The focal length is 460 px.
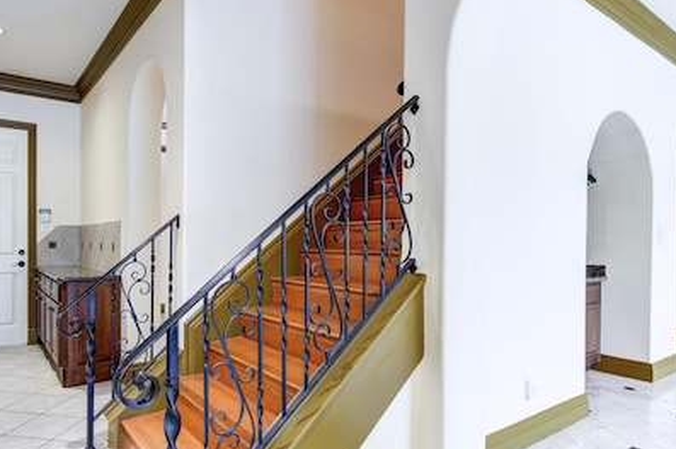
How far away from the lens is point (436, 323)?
6.57 ft

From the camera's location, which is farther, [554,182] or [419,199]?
[554,182]

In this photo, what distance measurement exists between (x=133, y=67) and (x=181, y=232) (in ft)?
5.33

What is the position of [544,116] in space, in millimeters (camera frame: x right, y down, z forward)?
(1118, -599, 2778)

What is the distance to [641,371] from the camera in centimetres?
409

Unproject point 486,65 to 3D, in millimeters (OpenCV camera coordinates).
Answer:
(628, -699, 2161)

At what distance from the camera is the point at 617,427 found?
10.2 ft

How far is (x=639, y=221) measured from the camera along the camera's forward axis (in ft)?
13.3

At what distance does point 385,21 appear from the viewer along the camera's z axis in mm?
3818

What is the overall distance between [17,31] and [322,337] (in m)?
3.67

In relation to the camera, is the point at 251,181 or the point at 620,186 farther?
the point at 620,186

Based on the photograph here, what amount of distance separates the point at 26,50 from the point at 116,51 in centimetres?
100

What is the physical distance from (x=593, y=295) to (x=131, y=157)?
3985 mm

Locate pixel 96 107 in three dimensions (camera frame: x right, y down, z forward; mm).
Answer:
(-2507, -1201, 4412)

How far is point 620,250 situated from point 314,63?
2968 mm

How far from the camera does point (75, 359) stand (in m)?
3.31

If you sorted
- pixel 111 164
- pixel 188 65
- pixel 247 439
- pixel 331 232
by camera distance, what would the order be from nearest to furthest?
1. pixel 247 439
2. pixel 188 65
3. pixel 331 232
4. pixel 111 164

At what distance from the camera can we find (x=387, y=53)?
3.84 meters

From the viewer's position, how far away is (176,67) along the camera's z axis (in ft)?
9.02

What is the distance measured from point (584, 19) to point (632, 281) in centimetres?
216

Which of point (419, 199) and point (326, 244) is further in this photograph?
point (326, 244)

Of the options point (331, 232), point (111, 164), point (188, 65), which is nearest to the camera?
point (188, 65)

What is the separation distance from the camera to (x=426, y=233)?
206cm
